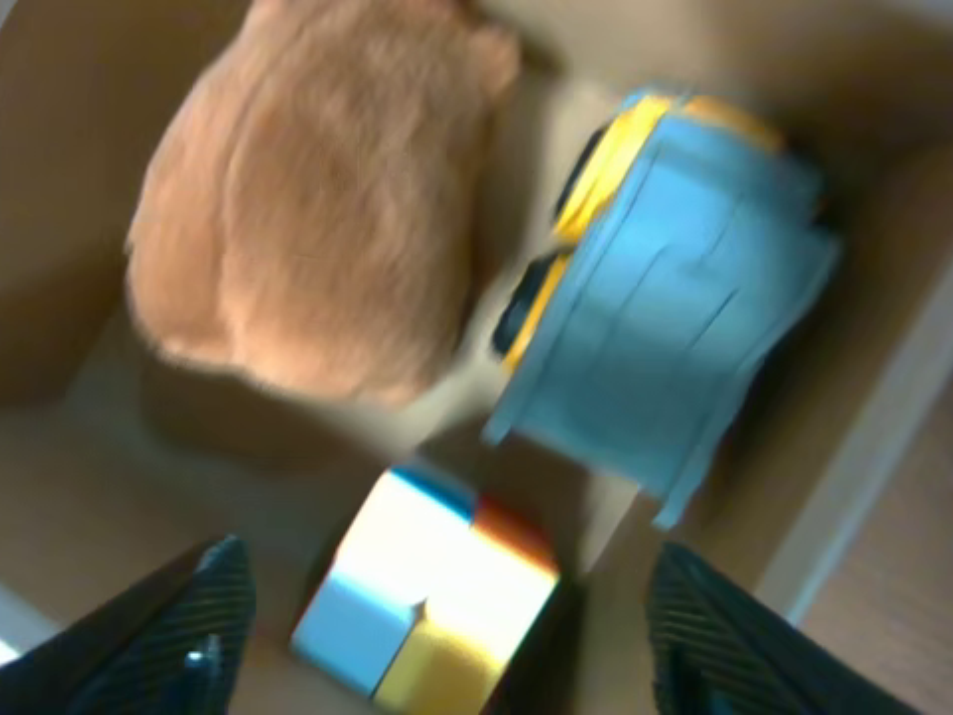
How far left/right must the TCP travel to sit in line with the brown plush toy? Left by 2.7 centimeters.
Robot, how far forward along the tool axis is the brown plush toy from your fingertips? 5.3 centimeters.
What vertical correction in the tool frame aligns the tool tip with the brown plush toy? Up by 4.1 centimeters.
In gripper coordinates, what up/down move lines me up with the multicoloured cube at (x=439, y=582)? Down by 3.7 centimeters.
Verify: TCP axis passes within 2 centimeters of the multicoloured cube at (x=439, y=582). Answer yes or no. No.
